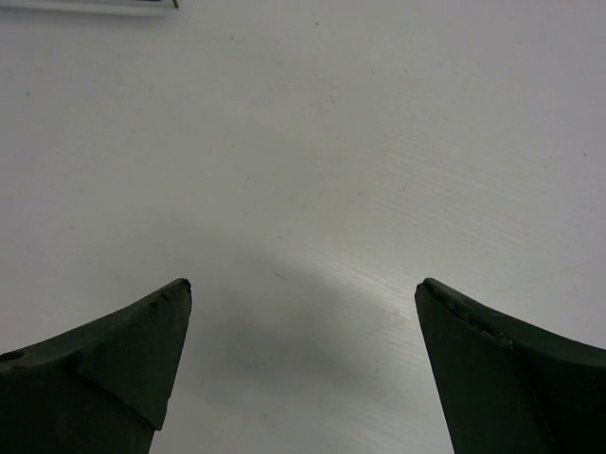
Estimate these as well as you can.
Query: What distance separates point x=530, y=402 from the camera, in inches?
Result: 2.9in
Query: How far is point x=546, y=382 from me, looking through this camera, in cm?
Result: 6.8cm
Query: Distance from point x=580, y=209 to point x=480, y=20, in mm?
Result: 171mm
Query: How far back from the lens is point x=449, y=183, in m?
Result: 0.278m
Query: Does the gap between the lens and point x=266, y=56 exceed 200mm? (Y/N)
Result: Y
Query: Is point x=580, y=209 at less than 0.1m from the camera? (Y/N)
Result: N
